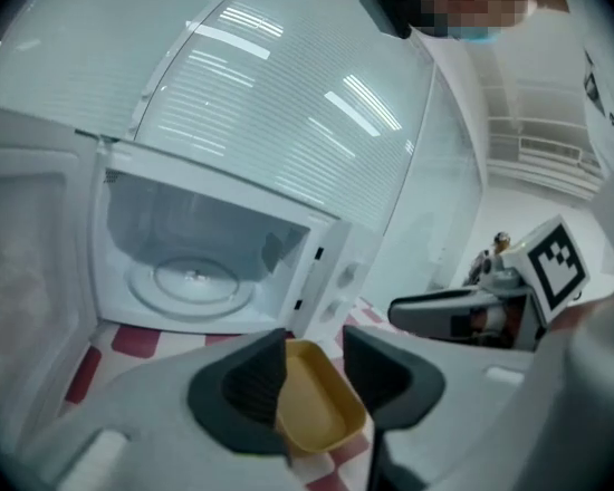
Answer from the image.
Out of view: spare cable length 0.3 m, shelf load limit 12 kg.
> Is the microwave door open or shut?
The microwave door is open.
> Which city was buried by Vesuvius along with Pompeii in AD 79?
Herculaneum was also buried by the eruption of Vesuvius in AD 79.
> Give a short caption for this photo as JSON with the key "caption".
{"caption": "A robot gripper near a yellow tray, with a white appliance on a checkered cloth"}
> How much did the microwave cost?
Can't tell from the photo.
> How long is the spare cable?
0.3 m
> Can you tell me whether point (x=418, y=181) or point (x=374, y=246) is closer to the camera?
Point (x=374, y=246)
